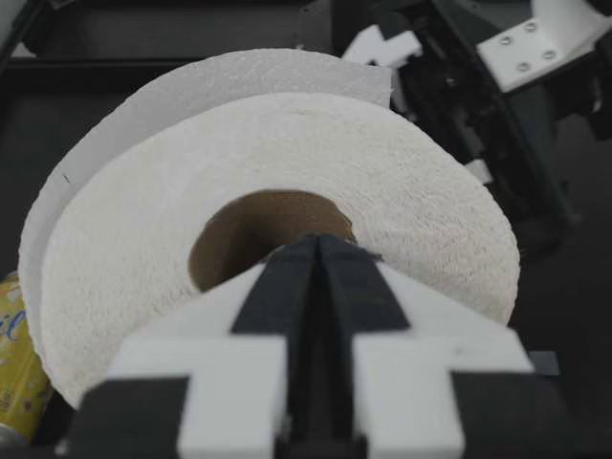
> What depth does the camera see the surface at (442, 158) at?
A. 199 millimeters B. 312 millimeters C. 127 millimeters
C.
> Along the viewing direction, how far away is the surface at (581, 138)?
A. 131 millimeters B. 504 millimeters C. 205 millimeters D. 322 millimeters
B.
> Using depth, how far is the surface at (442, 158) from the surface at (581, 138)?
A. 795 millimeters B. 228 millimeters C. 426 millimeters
C.
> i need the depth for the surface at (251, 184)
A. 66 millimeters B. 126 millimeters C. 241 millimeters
B.
